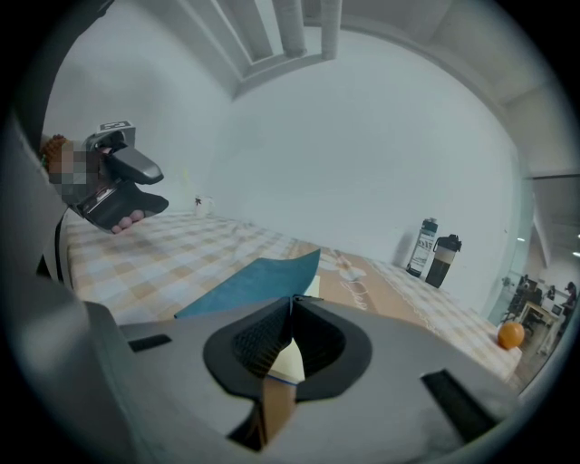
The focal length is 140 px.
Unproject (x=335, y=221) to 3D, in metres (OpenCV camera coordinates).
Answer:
(0.202, -0.030, 0.583)

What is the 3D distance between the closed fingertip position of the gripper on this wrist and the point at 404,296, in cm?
35.3

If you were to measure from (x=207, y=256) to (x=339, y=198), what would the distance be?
0.54 meters

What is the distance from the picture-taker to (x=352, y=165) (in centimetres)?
54.6

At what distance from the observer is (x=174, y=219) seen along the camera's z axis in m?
0.41

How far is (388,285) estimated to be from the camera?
313mm

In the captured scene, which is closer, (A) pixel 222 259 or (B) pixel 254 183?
(A) pixel 222 259

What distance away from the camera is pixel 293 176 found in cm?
59.3

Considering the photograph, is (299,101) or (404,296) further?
(299,101)

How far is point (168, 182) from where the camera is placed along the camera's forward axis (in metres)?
0.45

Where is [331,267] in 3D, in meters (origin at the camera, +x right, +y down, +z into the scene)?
(0.117, 0.112, 0.369)

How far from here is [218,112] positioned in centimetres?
56.2

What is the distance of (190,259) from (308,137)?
25.65 inches

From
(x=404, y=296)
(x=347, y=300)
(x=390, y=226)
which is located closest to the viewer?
(x=347, y=300)

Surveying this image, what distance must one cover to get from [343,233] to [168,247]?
61.0 cm

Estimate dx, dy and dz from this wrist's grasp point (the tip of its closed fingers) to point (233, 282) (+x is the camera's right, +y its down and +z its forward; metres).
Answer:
(-0.082, 0.032, 0.092)

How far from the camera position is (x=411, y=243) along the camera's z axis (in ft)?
1.75

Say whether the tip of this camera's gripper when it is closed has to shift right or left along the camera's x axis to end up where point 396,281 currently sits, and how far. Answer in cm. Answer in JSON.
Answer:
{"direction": "right", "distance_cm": 34.6}

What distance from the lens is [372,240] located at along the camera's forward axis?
56.5 centimetres

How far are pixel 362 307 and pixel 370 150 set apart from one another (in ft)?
2.09

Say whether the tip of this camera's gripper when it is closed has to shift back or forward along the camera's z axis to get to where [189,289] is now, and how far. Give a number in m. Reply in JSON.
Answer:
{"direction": "forward", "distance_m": 0.049}

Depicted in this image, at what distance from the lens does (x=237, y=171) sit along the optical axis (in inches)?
25.02

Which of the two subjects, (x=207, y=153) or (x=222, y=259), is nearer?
(x=222, y=259)

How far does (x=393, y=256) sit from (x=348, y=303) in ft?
1.70

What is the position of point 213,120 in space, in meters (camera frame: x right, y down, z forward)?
(-0.405, -0.575, 0.554)

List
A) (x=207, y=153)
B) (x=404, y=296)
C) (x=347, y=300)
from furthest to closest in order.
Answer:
1. (x=207, y=153)
2. (x=404, y=296)
3. (x=347, y=300)

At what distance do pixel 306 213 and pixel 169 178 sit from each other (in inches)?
24.51
